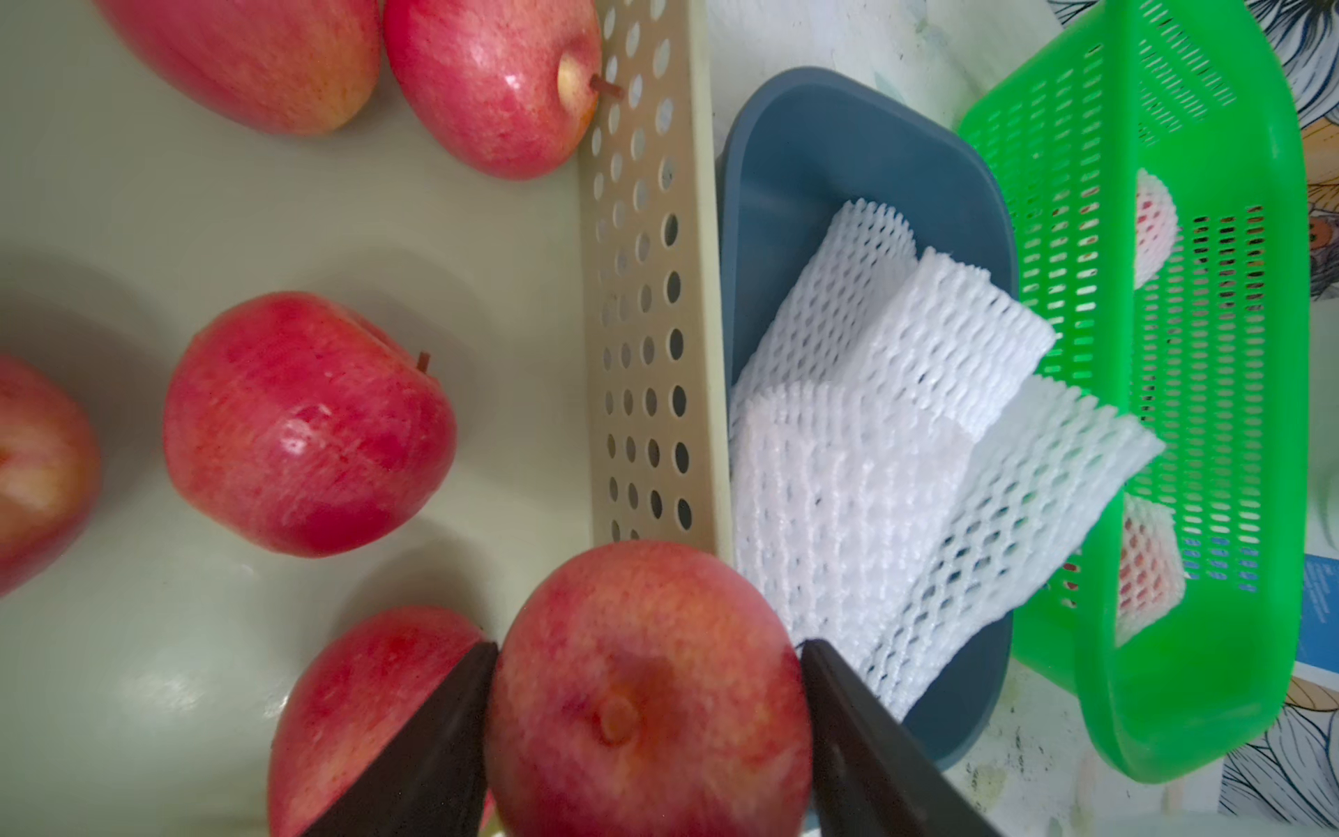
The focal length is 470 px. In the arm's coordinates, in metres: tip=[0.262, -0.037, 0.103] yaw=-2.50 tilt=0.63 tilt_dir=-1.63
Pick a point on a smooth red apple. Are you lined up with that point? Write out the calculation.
Smooth red apple: pixel (309, 425)
Where the gripper would land, going straight down: (656, 670)
Gap right in the picture ≈ -0.066 m
Gap up in the picture ≈ 0.047 m
Picture right, in the arm's axes = (cos(yaw), sin(yaw)) = (cos(-2.50), sin(-2.50)) = (-0.801, -0.598)
Picture up, in the arm's axes = (-sin(yaw), cos(yaw)) = (0.598, -0.801)
Move = gap right · picture right + gap up · picture up = -0.066 · (-0.801, -0.598) + 0.047 · (0.598, -0.801) = (0.081, 0.002) m
New position = tip + move = (0.262, -0.037) + (0.081, 0.002) = (0.343, -0.035) m
Distance to move = √(0.081² + 0.002²) = 0.081 m
Lined up (within 0.02 m)? 0.081 ≥ 0.02, so no
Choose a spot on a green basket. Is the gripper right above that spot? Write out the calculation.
Green basket: pixel (1155, 88)
Where the gripper would land, going straight down: (656, 670)
Gap right in the picture ≈ 0.379 m
Gap up in the picture ≈ 0.238 m
Picture right, in the arm's axes = (cos(yaw), sin(yaw)) = (cos(-2.50), sin(-2.50)) = (-0.801, -0.598)
Picture up, in the arm's axes = (-sin(yaw), cos(yaw)) = (0.598, -0.801)
Move = gap right · picture right + gap up · picture up = 0.379 · (-0.801, -0.598) + 0.238 · (0.598, -0.801) = (-0.161, -0.417) m
New position = tip + move = (0.262, -0.037) + (-0.161, -0.417) = (0.101, -0.454) m
Distance to move = √((-0.161)² + (-0.417)²) = 0.447 m
Lined up (within 0.02 m)? 0.447 ≥ 0.02, so no
